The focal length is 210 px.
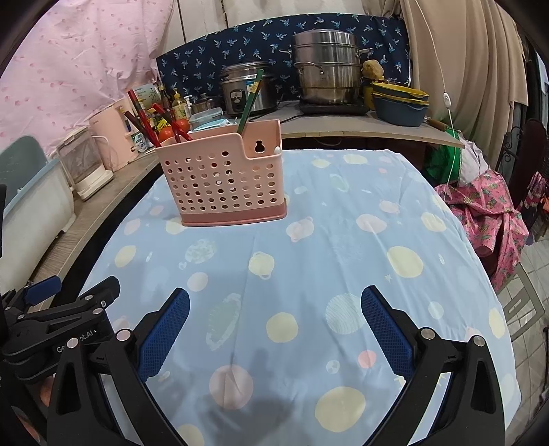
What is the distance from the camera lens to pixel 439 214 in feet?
0.99

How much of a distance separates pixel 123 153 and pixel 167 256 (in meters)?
0.57

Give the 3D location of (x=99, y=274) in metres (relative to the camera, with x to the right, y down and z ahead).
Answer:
(-0.329, 0.082, 0.288)

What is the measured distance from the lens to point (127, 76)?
0.70 m

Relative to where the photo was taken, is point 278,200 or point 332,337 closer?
point 332,337

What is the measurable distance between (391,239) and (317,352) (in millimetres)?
189

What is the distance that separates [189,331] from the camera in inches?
8.44

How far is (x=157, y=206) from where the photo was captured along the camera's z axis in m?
0.41

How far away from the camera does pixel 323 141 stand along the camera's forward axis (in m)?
0.62

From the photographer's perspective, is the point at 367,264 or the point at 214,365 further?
the point at 367,264

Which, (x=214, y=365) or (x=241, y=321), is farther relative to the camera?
(x=241, y=321)

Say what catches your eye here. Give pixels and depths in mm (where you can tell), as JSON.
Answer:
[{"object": "rice cooker", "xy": [244, 89], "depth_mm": 758}, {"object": "pink floral cloth", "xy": [487, 220]}]

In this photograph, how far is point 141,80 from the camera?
81.9 centimetres

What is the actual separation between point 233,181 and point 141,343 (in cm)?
26.6

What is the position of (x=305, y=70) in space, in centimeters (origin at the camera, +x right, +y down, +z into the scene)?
(11.3, -61.4, 64.0)

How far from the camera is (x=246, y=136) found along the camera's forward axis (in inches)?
12.18

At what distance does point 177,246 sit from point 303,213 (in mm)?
212

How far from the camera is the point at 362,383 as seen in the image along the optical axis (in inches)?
5.99
